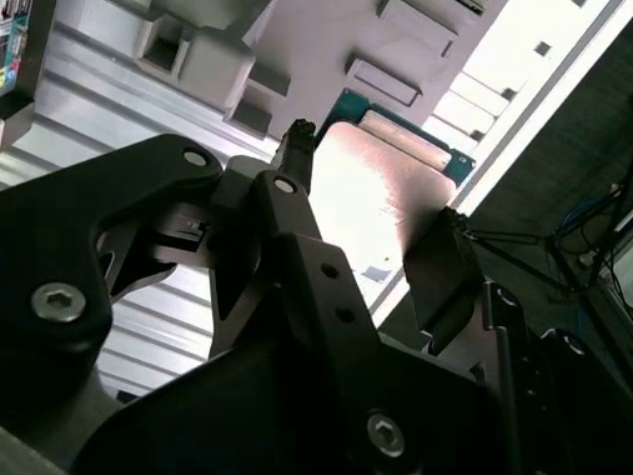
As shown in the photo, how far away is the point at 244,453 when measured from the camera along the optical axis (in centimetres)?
6.2

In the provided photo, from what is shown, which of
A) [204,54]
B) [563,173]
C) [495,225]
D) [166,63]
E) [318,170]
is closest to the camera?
[318,170]

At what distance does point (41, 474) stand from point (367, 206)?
106mm

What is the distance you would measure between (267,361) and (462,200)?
384mm

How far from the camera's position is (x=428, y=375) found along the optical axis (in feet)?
0.276

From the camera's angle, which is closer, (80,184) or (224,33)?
(80,184)

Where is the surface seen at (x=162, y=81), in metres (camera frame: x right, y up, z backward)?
(-0.118, 0.120, -0.383)

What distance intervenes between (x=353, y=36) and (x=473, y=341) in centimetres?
29.7

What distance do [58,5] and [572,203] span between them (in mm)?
1371

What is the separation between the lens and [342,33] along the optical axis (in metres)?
0.350

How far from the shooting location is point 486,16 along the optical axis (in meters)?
0.338

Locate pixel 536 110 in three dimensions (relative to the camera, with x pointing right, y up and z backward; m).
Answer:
(0.174, 0.100, -0.383)

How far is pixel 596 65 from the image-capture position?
45.12 inches

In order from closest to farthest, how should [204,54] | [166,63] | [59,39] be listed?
[204,54] → [166,63] → [59,39]

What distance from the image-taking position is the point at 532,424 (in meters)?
0.076

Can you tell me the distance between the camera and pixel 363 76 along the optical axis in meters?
0.357

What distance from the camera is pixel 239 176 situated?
4.48 inches

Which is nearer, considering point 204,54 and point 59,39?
point 204,54

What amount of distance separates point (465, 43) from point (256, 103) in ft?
0.525

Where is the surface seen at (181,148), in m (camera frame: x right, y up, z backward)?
(-0.028, 0.019, -0.106)

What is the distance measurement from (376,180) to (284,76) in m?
0.253

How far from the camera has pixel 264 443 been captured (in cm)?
6.4

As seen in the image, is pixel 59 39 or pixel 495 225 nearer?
pixel 59 39
